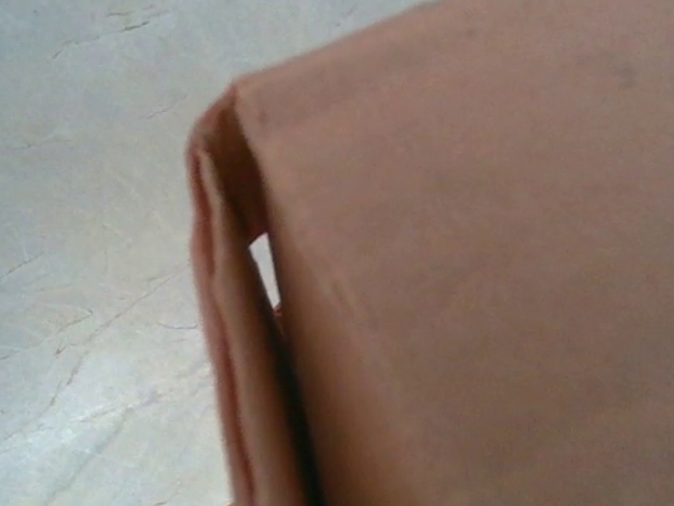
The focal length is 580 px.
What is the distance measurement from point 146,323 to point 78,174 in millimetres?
58

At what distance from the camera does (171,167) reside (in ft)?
0.680

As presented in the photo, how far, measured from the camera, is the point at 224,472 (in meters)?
0.249

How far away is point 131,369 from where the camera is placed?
21.4cm

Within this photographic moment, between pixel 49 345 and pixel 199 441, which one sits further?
pixel 199 441

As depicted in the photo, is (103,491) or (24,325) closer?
(24,325)

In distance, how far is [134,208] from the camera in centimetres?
20.3

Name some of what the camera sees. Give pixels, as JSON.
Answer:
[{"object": "folded wall", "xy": [247, 419]}]

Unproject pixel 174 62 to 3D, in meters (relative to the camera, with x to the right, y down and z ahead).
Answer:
(-0.055, -0.064, 0.200)

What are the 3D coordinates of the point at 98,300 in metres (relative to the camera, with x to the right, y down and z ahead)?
(-0.083, 0.016, 0.201)

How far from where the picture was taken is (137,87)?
195 mm

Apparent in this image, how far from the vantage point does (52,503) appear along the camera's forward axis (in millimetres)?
206

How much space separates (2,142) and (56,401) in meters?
0.088

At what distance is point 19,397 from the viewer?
0.192 metres

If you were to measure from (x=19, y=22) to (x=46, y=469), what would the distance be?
0.147 m

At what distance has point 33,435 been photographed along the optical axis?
0.647 ft

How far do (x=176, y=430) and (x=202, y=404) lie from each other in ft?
0.046

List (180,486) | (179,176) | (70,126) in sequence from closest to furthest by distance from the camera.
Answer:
(70,126), (179,176), (180,486)
